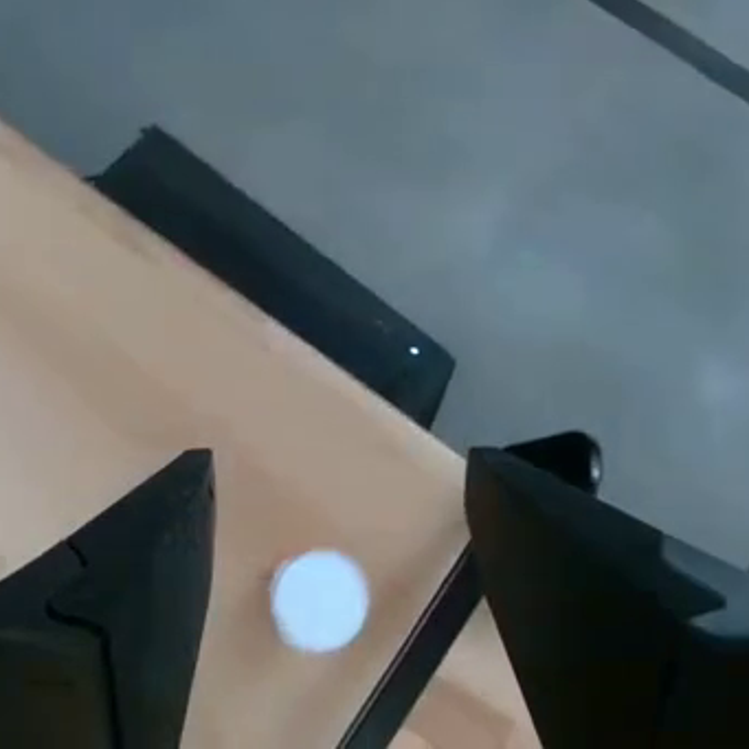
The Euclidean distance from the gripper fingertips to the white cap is 0.10 m.
